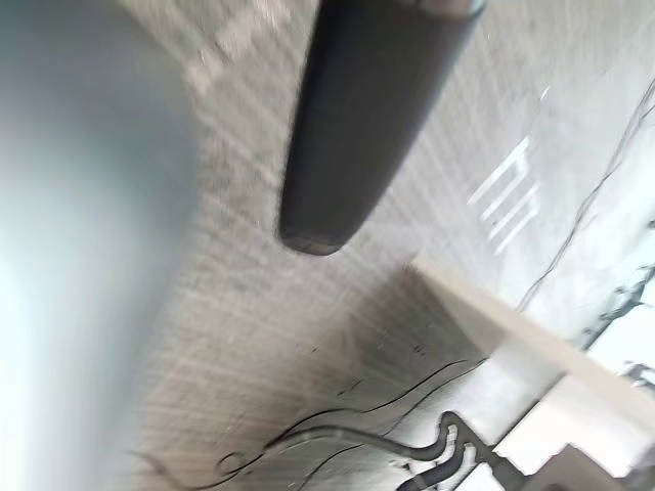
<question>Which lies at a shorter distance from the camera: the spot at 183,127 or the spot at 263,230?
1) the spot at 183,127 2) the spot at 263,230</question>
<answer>1</answer>
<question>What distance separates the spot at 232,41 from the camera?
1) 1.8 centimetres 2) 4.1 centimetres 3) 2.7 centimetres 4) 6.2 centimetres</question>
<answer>4</answer>
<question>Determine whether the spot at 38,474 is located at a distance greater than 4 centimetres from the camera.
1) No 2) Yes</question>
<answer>2</answer>
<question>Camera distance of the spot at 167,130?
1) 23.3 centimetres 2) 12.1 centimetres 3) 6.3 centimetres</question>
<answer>3</answer>
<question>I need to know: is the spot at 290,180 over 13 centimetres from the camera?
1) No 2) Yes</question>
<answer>1</answer>
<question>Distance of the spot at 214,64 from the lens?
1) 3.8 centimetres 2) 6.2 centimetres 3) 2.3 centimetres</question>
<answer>2</answer>
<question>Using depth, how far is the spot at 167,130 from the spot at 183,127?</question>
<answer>0.3 centimetres</answer>
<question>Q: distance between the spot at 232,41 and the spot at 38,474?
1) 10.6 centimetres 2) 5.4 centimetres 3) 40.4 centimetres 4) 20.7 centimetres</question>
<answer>1</answer>
